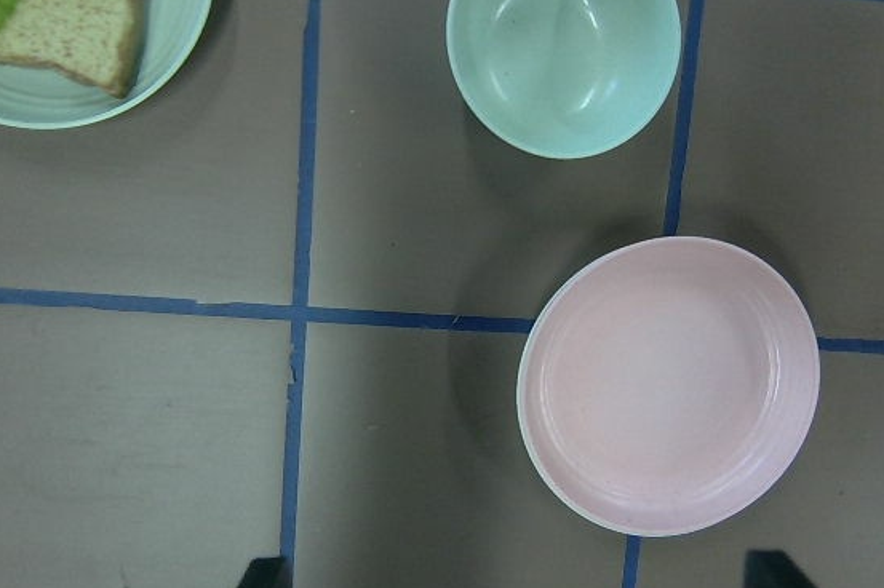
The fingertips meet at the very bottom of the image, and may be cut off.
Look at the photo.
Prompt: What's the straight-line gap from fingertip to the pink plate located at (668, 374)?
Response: 37.0 cm

